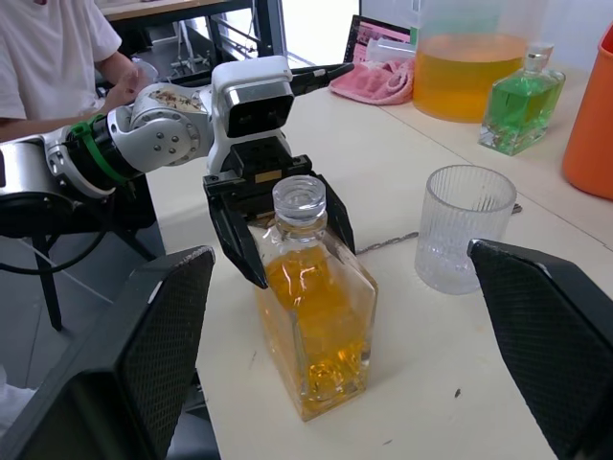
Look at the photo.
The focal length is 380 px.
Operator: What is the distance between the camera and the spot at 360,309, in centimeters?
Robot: approx. 21.6 cm
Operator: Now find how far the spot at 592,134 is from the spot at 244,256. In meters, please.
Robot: approx. 0.393 m
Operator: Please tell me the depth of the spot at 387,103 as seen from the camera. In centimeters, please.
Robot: approx. 64.6 cm
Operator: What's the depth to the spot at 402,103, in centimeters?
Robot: approx. 65.3 cm
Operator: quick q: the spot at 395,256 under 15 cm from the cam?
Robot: no
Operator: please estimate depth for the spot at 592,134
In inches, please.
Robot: approx. 15.3 in
